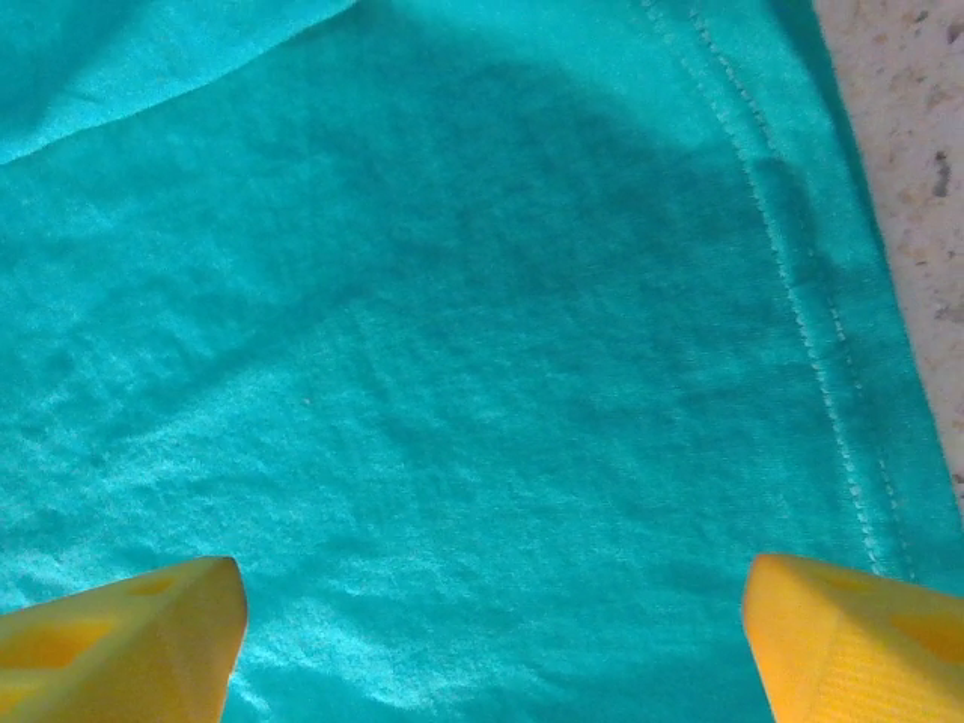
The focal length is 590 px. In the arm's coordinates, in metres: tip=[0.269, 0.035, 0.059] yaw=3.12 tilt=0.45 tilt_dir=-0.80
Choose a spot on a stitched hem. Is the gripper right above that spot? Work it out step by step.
Stitched hem: pixel (821, 378)
Going straight down, the gripper lands at: (559, 484)
Error right in the picture ≈ 0.053 m
Error up in the picture ≈ 0.027 m
Picture right, in the arm's axes = (cos(yaw), sin(yaw)) = (cos(3.12), sin(3.12)) = (-1.000, 0.022)
Picture up, in the arm's axes = (-sin(yaw), cos(yaw)) = (-0.022, -1.000)
Move = error right × picture right + error up × picture up = 0.053 × (-1.000, 0.022) + 0.027 × (-0.022, -1.000) = (-0.054, -0.026) m
Target = tip + move = (0.269, 0.035) + (-0.054, -0.026) = (0.215, 0.009) m
Distance to move = √((-0.054)² + (-0.026)²) = 0.060 m
Lined up (within 0.02 m)? 0.060 ≥ 0.02, so no
